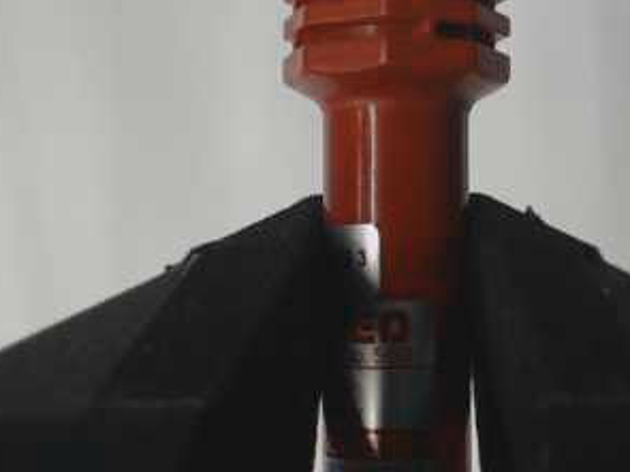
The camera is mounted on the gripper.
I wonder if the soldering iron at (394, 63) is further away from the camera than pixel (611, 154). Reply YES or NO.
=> NO
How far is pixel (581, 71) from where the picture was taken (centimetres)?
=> 23.0 centimetres
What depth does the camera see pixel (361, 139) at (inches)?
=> 5.8 inches
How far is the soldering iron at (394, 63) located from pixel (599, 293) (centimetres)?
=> 4.1 centimetres
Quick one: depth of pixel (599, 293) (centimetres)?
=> 10.9 centimetres
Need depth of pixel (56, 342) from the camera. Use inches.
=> 3.9 inches
